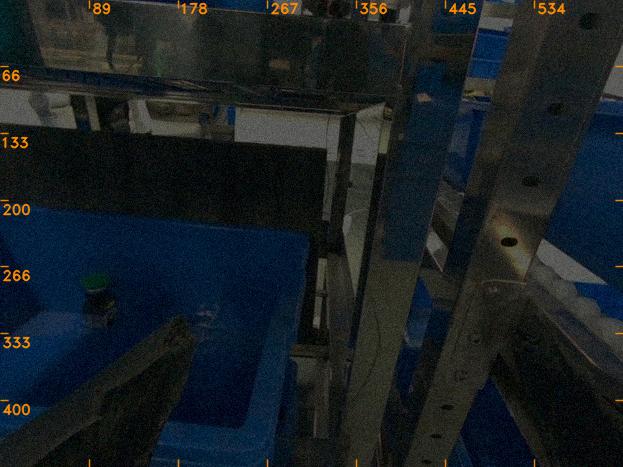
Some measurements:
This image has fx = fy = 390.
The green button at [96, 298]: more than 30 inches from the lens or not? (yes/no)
No.
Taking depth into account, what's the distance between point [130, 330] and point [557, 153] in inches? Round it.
About 22 inches apart.
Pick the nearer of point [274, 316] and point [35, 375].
Point [274, 316] is in front.
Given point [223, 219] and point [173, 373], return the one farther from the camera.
Looks like point [223, 219].
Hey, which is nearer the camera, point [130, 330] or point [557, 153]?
The nearer one is point [557, 153].
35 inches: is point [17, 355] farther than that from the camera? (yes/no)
No.
